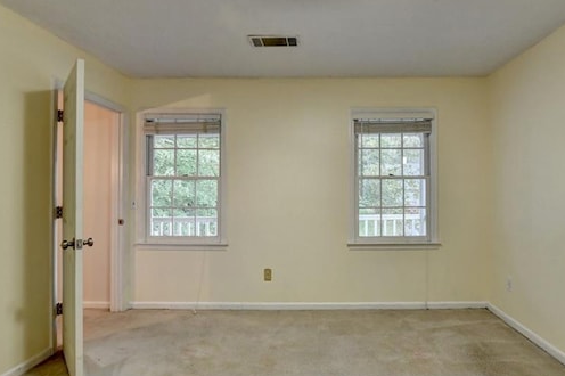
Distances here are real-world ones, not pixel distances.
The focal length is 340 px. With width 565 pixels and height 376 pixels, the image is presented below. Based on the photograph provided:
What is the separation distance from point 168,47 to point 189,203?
158 centimetres

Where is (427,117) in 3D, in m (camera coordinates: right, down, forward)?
(1.51, -0.73, 3.44)

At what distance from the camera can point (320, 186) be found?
3.53 m

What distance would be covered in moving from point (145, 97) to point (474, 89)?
3.41 m

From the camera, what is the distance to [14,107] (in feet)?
7.61

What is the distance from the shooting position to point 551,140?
243 centimetres

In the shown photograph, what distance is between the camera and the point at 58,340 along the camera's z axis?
270 cm

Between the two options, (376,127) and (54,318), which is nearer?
(54,318)

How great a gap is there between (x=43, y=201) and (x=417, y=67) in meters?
3.25

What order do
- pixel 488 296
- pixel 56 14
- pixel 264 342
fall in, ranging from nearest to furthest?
pixel 56 14
pixel 264 342
pixel 488 296

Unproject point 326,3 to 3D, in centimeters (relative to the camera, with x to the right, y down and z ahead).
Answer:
(27, -113, 207)

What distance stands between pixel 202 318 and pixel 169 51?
95.7 inches

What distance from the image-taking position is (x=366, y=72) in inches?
129

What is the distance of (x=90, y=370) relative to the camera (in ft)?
8.06

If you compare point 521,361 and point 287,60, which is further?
point 287,60

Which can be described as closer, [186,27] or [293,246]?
[186,27]

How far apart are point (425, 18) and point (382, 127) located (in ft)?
4.54

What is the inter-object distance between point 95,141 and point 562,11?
13.4ft

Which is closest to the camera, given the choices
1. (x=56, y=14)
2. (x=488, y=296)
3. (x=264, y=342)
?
(x=56, y=14)

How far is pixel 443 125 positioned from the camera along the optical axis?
3429 mm

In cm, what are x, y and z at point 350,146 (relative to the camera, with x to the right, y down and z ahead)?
(71, -43, 350)

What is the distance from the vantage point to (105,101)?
3232 millimetres

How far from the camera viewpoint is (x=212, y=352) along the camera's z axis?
105 inches
